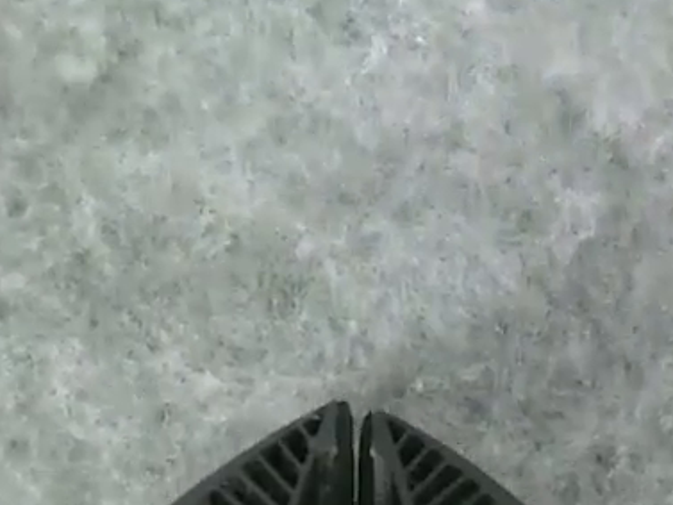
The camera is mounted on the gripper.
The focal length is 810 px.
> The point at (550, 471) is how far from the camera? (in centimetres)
15.6 centimeters
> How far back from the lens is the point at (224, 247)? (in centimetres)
16.1 centimeters
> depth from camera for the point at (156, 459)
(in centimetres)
14.6 centimeters
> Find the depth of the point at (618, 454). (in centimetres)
16.0 centimeters
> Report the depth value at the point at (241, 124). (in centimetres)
17.0 centimeters
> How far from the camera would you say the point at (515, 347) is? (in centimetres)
16.4 centimeters
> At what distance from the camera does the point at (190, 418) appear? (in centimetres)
14.9 centimeters
